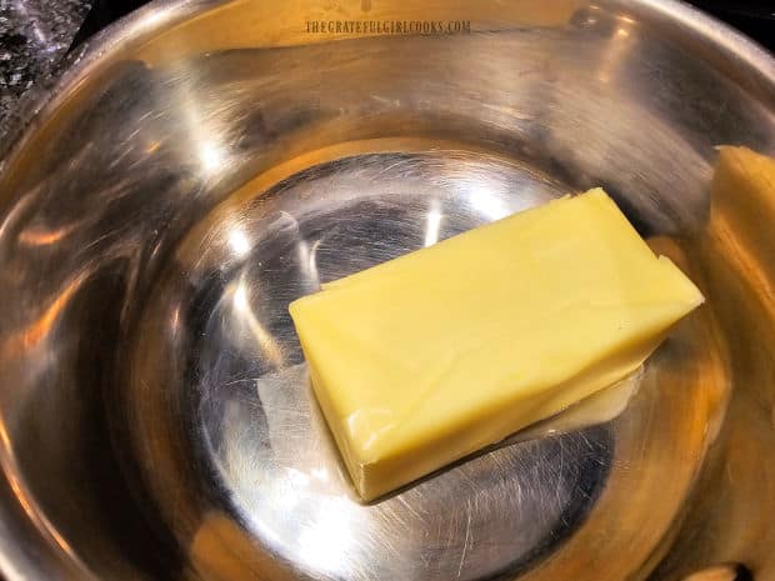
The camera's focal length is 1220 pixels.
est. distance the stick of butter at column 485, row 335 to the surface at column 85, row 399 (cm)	9
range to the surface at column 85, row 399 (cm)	26
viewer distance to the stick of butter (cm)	25
